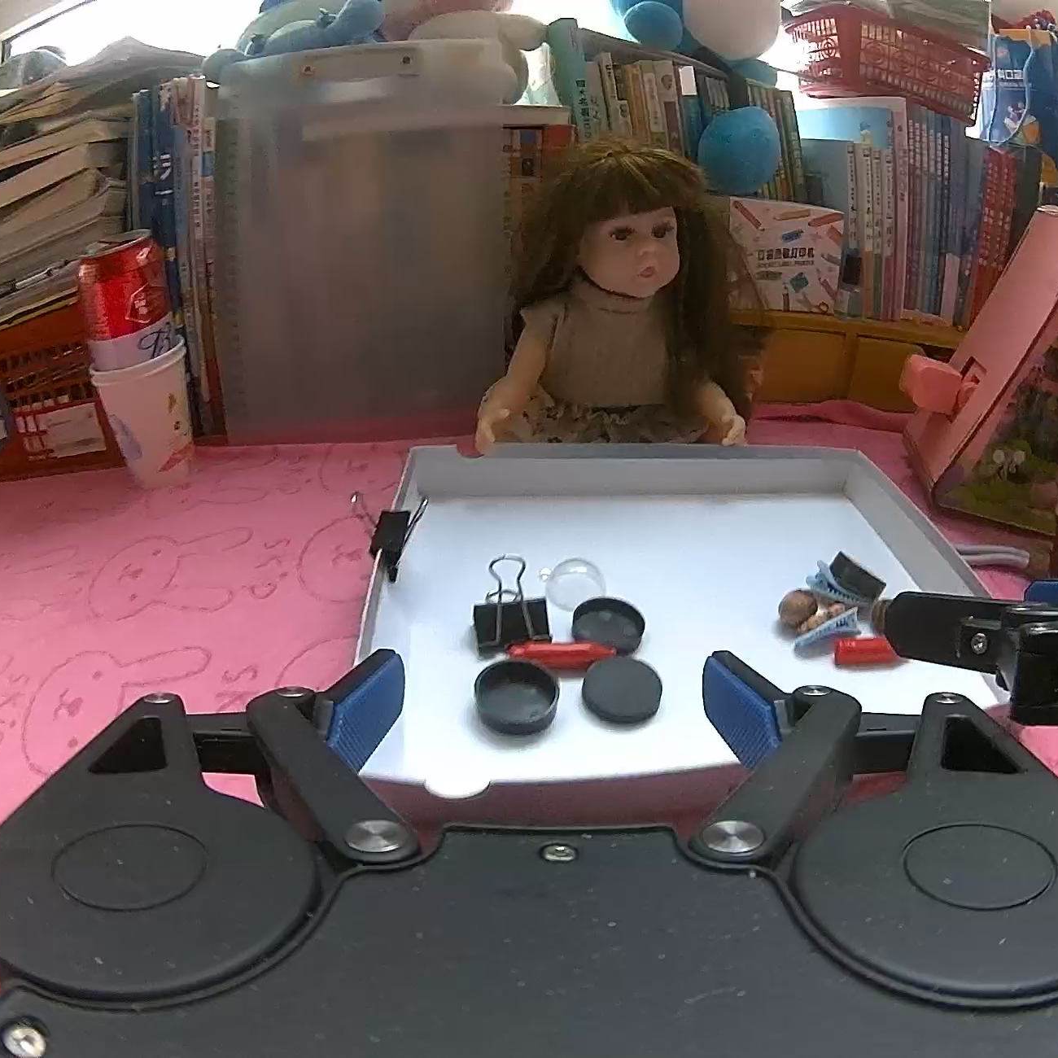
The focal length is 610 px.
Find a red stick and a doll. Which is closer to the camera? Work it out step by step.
Red stick: at (561, 653), depth: about 25.5 cm
Doll: at (627, 326), depth: about 39.3 cm
Depths: 25.5 < 39.3
Closer: red stick
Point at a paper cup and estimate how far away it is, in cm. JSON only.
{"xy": [142, 383], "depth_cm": 33.8}
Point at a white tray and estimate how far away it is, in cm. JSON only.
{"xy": [871, 489], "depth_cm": 37.2}
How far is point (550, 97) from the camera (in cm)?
42.5
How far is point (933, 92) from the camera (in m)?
0.419
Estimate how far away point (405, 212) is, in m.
0.410
